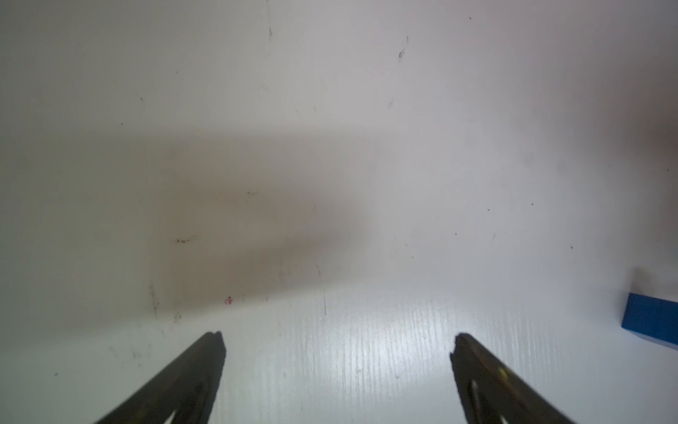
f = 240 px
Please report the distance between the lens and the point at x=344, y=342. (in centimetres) ~15.4 centimetres.
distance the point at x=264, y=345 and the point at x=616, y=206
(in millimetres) ~319 millimetres.
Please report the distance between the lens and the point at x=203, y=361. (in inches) ~3.2 inches.
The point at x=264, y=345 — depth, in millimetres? ~143 millimetres.
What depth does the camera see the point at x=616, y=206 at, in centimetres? ~21.6 centimetres.
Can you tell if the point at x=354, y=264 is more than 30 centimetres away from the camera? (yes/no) No.
